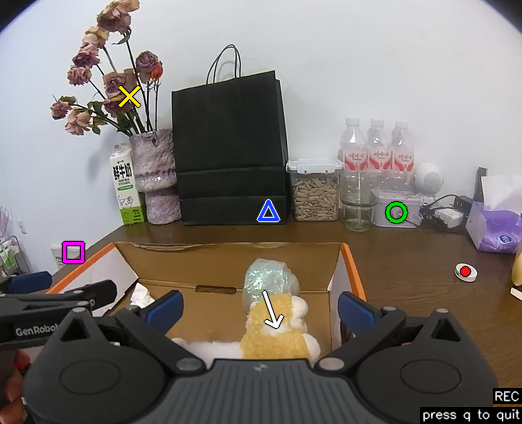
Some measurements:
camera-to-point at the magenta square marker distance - 0.88 m
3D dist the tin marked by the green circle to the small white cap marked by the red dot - 0.21 m
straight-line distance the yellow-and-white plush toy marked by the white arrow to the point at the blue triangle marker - 0.36 m
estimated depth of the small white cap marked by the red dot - 0.27 m
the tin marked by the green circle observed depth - 0.44 m
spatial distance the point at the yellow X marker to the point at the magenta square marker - 0.85 m
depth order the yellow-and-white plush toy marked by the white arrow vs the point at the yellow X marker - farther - The point at the yellow X marker
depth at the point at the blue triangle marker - 0.51 m
